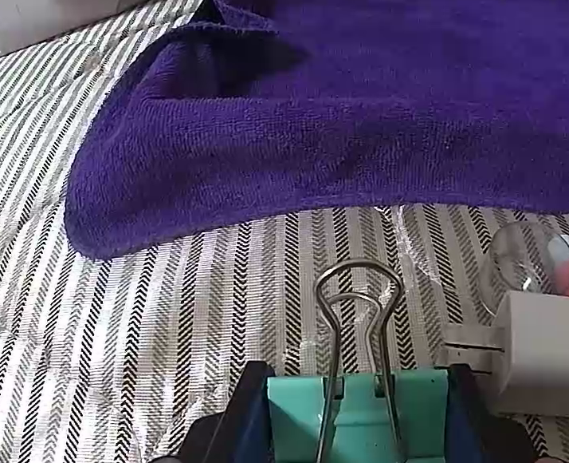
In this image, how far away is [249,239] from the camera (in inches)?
6.29

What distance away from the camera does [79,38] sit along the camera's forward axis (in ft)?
0.959

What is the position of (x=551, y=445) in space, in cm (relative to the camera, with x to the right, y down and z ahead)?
(6.8, 5.5, 10.4)

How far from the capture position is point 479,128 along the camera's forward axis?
0.139 meters

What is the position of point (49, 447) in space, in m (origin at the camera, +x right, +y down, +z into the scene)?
(-0.069, 0.059, 0.117)

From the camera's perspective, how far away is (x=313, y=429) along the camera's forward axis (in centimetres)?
10.2

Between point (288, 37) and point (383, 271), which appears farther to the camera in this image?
point (288, 37)

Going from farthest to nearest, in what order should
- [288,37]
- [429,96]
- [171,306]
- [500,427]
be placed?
[288,37] → [429,96] → [171,306] → [500,427]

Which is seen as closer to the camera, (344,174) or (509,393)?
(509,393)

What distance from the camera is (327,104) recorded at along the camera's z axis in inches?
5.68

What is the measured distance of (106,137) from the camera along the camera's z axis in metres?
0.157

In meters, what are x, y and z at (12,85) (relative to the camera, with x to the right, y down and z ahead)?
(-0.171, -0.090, 0.260)

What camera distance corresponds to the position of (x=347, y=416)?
0.102m

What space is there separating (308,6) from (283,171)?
157 mm

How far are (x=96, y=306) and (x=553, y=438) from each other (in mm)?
140

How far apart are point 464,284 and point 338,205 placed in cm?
5.0

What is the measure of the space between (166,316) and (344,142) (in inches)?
2.97

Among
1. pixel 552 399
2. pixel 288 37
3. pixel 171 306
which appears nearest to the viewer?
pixel 552 399

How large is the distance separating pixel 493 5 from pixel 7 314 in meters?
0.308

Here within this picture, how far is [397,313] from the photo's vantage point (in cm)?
13.6

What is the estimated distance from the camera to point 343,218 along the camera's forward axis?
0.162 meters

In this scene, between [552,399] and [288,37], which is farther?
[288,37]

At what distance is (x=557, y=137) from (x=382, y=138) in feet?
0.187
